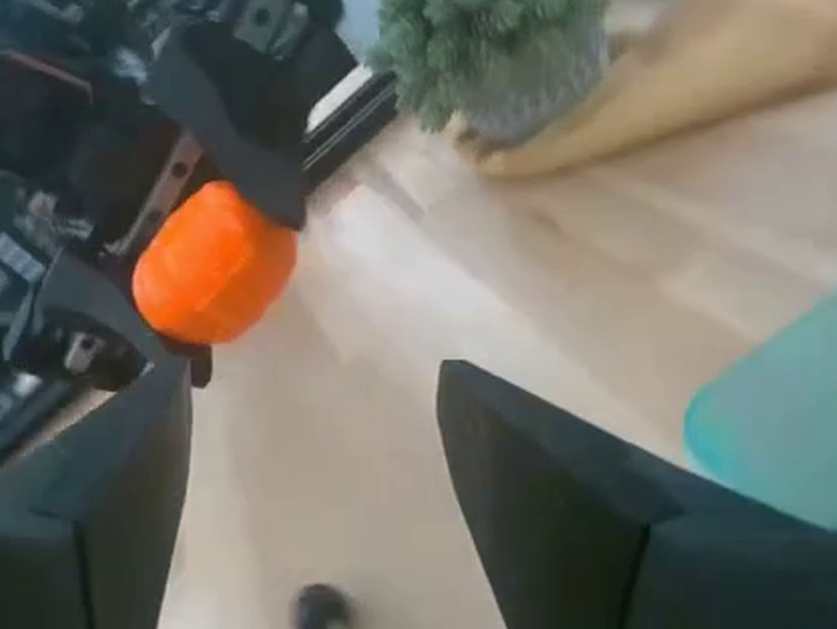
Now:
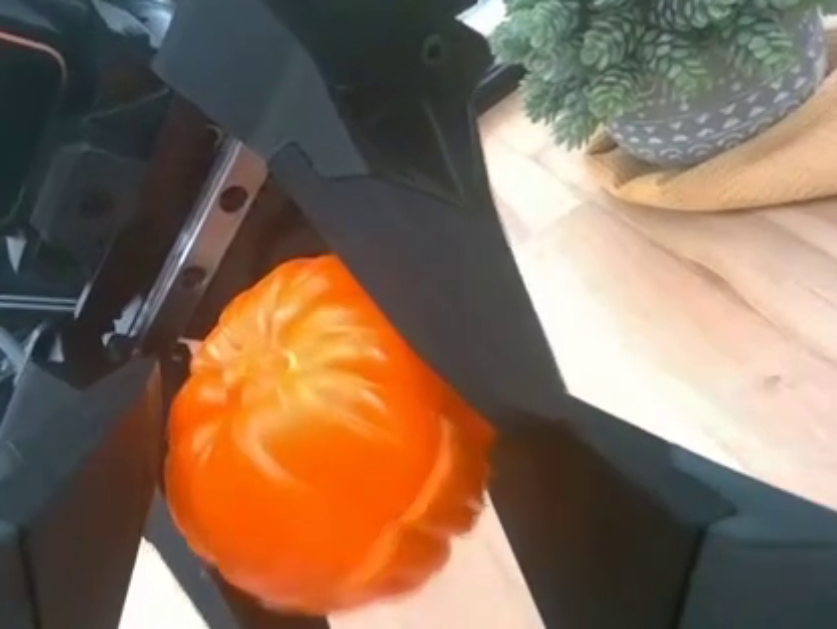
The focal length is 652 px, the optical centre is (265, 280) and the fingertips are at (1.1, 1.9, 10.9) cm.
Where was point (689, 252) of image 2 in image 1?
[532, 207]
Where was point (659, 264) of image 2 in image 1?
[510, 218]
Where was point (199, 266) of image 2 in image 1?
[159, 210]
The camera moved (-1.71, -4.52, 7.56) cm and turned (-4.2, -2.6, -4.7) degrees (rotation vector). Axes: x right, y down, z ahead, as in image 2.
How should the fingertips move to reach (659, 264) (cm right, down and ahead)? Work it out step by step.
Match in image 1: (510, 218)
Lens distortion: small
Without the rotation = (510, 218) rotated by (4.2, 2.6, 4.7) degrees = (553, 190)
Disparity in x = 553 − 659 = -106 px
Pixels from centre = 553 − 265 = 288 px
Depth = (focal length × move right − pixels from centre × move ahead) ÷ disparity = (652 × (-1.71) − 288 × 7.56) ÷ (-106) = (-1114.92 − 2177.28) ÷ (-106) = -3292.2 ÷ (-106) = 31.1 cm
Right of the camera ≈ 19.0 cm
Down from the camera ≈ -0.8 cm
From the fingertips = (right, down, depth) − fingertips = (19.0, -0.8, 31.1) − (1.1, 1.9, 10.9) = (17.9, -2.7, 20.2) cm
Between the fingers? no
